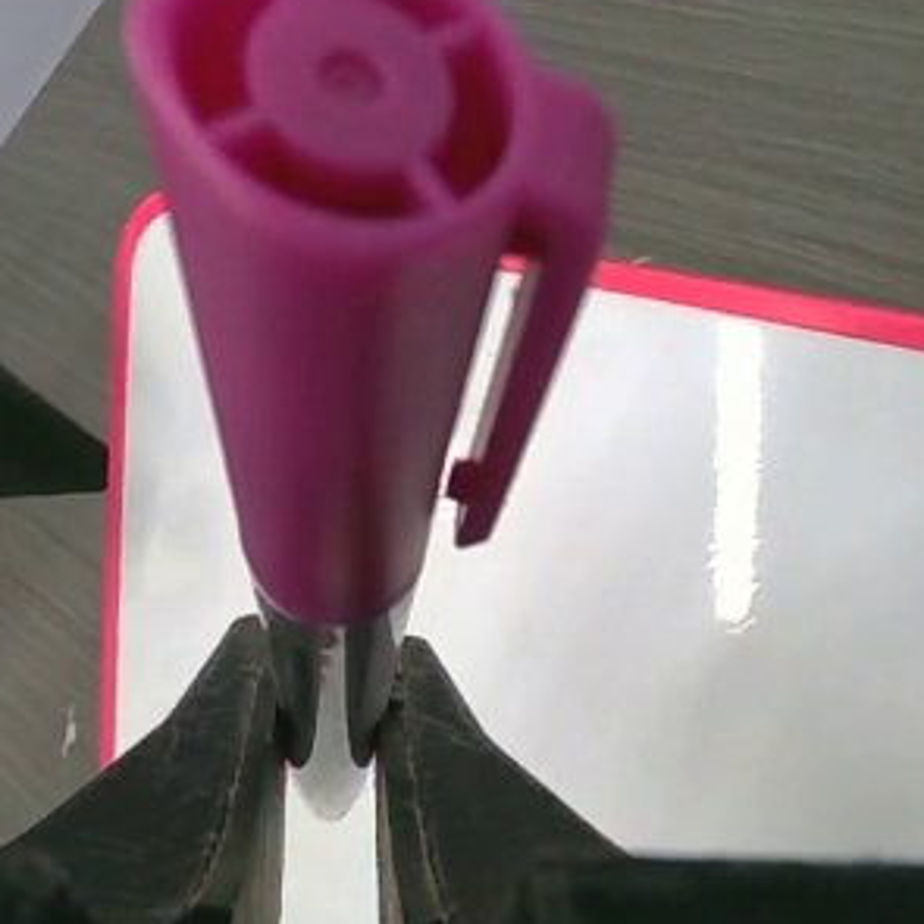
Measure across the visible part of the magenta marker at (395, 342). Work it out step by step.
Physical size ≈ 2.1 cm
Endpoints: (210, 385), (579, 300)
Apparent size = √((579 − 210)² + (385 − 300)²) = 379 px
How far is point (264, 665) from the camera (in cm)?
12.4
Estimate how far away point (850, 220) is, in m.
0.422
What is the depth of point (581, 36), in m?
0.523
